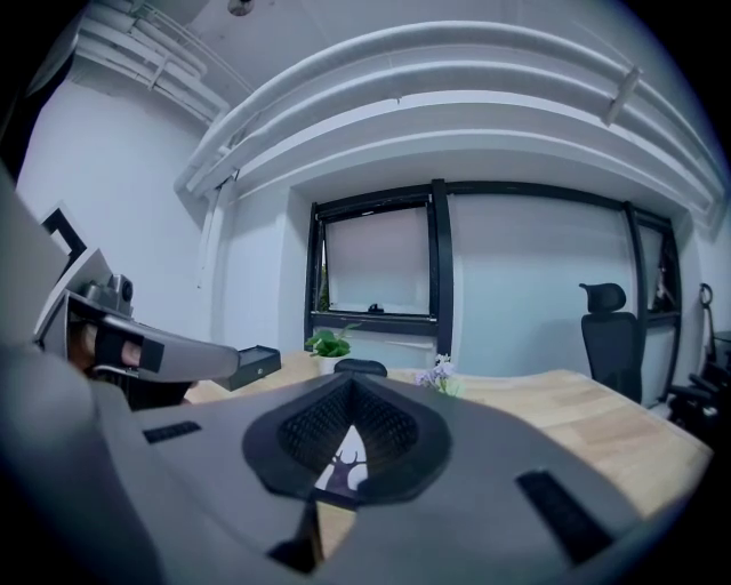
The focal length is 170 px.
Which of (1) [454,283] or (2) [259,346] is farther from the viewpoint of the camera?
(1) [454,283]

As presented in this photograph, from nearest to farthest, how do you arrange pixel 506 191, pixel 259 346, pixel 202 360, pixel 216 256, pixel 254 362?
pixel 202 360
pixel 254 362
pixel 259 346
pixel 506 191
pixel 216 256

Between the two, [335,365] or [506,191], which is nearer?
[335,365]

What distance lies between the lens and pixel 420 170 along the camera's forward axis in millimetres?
839

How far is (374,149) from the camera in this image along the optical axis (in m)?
0.802

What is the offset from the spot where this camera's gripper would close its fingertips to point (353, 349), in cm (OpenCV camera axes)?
(-2.6, 33.4, 102.5)

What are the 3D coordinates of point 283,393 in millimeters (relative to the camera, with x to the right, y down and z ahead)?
(-37, 50, 74)

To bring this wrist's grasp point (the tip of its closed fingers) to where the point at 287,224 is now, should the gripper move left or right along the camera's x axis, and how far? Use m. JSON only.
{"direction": "left", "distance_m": 0.442}

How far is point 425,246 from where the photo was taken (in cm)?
106.4

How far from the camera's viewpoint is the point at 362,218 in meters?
1.196

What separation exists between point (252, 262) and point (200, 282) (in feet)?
1.580

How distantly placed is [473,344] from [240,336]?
156.2cm

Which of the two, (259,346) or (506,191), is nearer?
(259,346)

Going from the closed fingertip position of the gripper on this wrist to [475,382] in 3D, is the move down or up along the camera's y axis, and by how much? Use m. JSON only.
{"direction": "down", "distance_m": 0.271}

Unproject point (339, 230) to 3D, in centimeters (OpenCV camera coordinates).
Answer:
(-14.2, -47.0, 127.0)

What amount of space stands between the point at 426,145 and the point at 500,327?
1081 mm

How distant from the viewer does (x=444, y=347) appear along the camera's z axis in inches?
33.20

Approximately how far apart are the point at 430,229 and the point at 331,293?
0.849m

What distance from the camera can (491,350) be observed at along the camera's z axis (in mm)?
841

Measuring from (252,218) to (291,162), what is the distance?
0.506 meters

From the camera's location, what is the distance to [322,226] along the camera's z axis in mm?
1244

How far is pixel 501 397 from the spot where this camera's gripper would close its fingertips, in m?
0.588

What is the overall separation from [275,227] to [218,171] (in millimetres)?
706

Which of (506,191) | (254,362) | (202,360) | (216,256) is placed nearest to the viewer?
(202,360)

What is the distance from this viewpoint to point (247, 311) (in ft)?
3.553

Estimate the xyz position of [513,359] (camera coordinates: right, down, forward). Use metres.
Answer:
(0.921, 0.402, 0.783)

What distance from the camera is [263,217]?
1.089 meters
